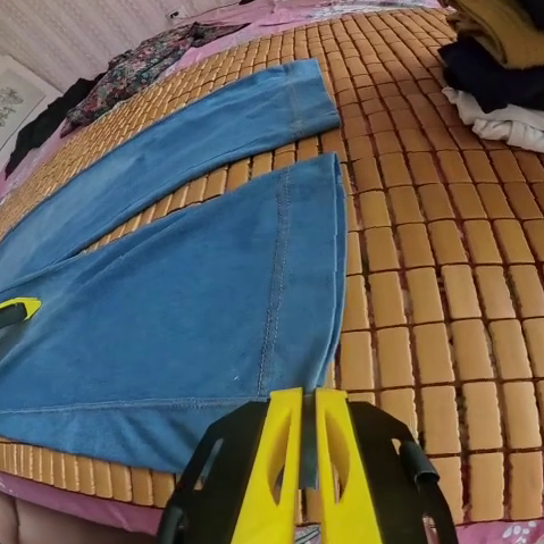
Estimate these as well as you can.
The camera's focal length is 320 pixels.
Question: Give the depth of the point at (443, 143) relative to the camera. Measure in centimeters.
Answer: Around 26.2cm

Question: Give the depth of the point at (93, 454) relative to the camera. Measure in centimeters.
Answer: Around 22.3cm

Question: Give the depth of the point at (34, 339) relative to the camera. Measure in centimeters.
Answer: Around 35.0cm

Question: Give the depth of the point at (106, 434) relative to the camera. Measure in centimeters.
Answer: Around 22.7cm

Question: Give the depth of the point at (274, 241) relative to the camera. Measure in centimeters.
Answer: Around 25.4cm

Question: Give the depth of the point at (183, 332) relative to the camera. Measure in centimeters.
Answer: Around 24.4cm

